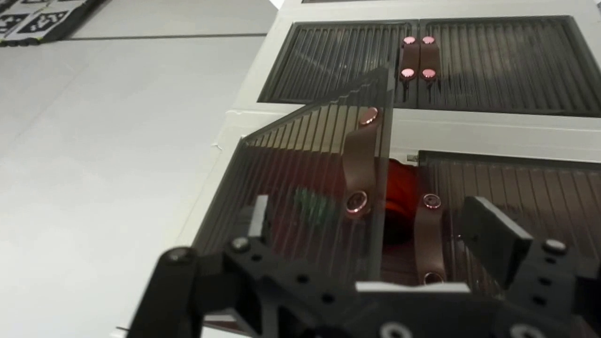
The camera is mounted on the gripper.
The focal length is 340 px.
far object the surface at column 247, row 129 vs the surface at column 194, row 278: the surface at column 247, row 129
the surface at column 319, row 57 distance from lens: 52 cm
spatial distance the surface at column 420, row 58 to the surface at column 194, row 278: 46 cm
